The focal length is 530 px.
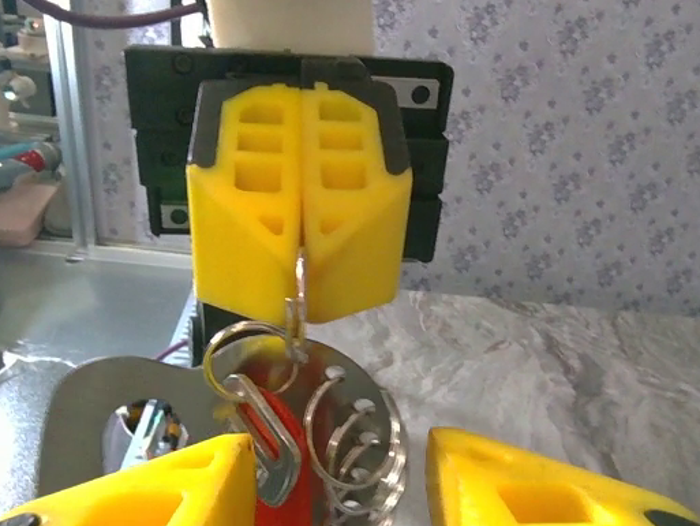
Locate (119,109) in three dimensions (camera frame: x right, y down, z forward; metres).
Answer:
(-0.302, -0.200, 0.683)

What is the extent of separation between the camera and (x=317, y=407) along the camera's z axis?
0.106 meters

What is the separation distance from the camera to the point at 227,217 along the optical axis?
10.9cm

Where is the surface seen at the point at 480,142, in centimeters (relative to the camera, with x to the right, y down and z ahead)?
(17.6, -16.2, 72.0)

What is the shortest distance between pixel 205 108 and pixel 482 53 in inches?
24.13

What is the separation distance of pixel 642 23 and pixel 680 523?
746 millimetres

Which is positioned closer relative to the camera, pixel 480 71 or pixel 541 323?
pixel 480 71

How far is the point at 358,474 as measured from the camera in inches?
4.31

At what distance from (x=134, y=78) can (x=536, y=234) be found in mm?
725

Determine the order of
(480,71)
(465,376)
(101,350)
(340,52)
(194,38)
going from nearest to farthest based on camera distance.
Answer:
(340,52) → (194,38) → (101,350) → (465,376) → (480,71)

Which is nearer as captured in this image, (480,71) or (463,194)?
(480,71)

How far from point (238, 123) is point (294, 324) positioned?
5.2 cm

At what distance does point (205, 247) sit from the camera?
11.7 centimetres

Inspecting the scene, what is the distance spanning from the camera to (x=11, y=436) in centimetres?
46.0

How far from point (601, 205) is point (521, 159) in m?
0.145

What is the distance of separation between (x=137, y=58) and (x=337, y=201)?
85mm

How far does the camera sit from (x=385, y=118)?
0.134 m

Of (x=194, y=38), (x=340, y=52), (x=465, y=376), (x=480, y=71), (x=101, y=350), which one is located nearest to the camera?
(x=340, y=52)

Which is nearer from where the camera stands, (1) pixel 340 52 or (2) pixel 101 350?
(1) pixel 340 52

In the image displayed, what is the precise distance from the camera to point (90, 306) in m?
0.631

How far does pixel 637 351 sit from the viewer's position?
2.327 feet

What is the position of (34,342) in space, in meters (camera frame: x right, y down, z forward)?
(-0.340, 0.085, 0.563)

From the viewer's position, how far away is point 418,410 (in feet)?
1.837
